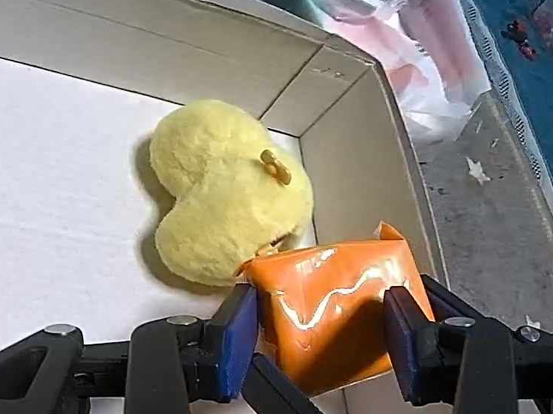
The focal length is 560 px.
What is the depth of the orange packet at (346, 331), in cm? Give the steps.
Real size ≈ 4.0 cm
Edges: (318, 246), (363, 380)
Size in pixels = √((363 − 318)² + (380 − 246)²) = 141 px
Depth = focal length × real size ÷ size in pixels = 560 × 4.0 ÷ 141 = 15.9 cm
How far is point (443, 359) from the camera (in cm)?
10.3
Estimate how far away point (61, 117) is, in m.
0.223
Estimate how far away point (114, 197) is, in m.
0.220
